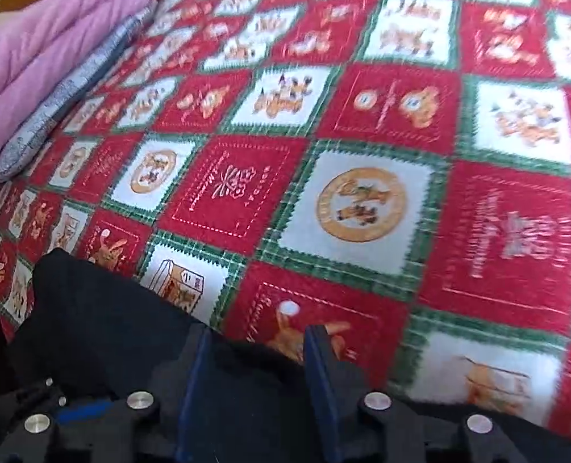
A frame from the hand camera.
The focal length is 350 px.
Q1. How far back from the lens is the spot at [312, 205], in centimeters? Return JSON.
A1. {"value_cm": 20.6}

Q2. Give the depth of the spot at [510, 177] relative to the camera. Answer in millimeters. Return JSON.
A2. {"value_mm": 171}

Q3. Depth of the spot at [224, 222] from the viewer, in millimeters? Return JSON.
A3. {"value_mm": 227}

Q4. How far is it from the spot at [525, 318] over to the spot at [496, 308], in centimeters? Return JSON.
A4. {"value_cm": 1.6}

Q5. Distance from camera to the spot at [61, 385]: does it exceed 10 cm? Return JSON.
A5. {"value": true}

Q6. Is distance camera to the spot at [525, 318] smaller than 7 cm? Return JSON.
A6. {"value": false}

